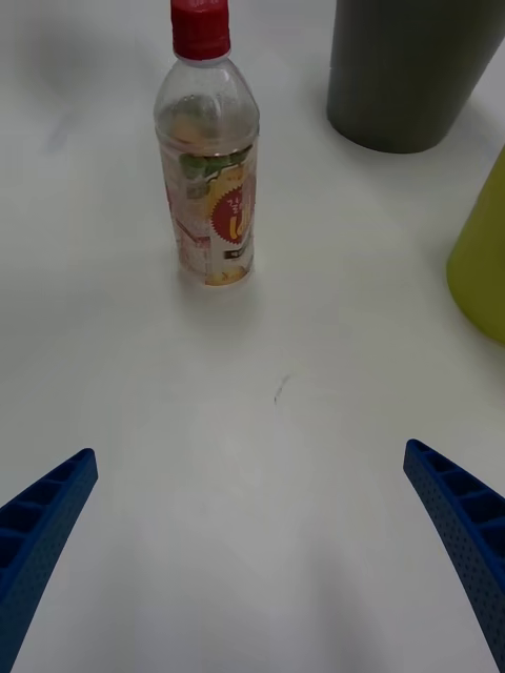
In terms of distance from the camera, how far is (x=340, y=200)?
1.419 feet

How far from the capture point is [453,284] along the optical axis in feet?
1.21

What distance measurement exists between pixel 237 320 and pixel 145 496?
0.505 ft

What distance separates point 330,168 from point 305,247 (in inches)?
4.96

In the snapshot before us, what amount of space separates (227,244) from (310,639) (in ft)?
0.87

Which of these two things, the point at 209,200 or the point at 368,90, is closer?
the point at 209,200

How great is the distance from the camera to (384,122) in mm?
448

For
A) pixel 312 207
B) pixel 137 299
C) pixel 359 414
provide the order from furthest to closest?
pixel 312 207, pixel 137 299, pixel 359 414

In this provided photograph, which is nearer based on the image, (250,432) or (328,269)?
(250,432)

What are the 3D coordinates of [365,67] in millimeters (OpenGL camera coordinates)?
(119, 275, -413)

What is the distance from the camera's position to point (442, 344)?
1.135 feet

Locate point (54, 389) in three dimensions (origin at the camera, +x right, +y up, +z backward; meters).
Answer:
(-0.141, -0.036, -0.299)

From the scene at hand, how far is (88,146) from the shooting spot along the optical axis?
1.490ft

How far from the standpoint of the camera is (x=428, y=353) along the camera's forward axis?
34.0cm

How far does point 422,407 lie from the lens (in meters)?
0.32

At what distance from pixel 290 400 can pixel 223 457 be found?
0.07 metres

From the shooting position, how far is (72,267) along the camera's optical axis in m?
0.36

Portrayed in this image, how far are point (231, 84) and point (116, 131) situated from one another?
291mm

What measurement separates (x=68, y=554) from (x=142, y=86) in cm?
53.5

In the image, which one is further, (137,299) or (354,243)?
(354,243)

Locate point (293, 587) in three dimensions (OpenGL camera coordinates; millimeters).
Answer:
(27, -149, -246)

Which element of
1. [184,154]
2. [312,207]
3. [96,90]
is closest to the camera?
[184,154]

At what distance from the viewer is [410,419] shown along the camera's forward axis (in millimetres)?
310
